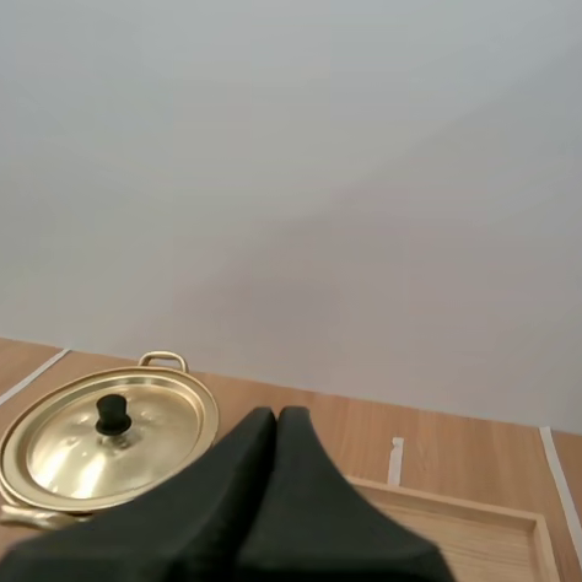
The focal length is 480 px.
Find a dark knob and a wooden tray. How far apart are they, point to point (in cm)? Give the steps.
Dark knob: pixel (113, 422), depth ~ 38.3 cm
Wooden tray: pixel (495, 547), depth ~ 38.9 cm
Difference in the image plane ~ 32.8 cm
Depth difference = 38.9 - 38.3 = 0.6 cm
Total distance = sqrt(difference in the image plane**2 + depth difference**2) = sqrt(32.8**2 + 0.6**2) = 32.8 cm
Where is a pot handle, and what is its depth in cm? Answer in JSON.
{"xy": [160, 355], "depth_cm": 47.7}
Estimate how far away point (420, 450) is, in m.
0.502
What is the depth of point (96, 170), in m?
0.522
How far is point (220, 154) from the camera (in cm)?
48.7
